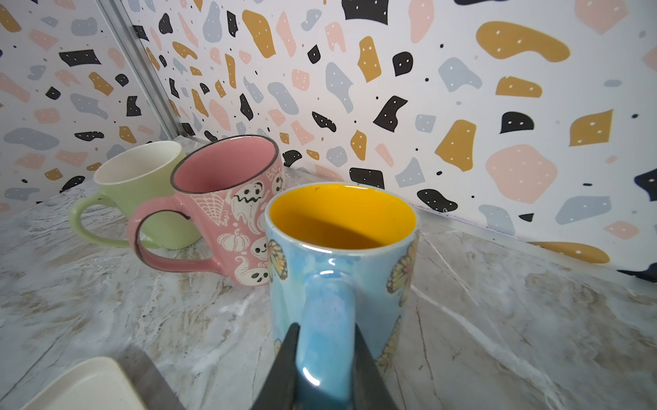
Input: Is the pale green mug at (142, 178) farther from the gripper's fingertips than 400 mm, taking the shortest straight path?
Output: No.
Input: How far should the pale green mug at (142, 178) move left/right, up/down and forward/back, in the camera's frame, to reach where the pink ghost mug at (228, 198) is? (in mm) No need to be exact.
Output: Right by 103 mm, down by 19 mm, back by 54 mm.
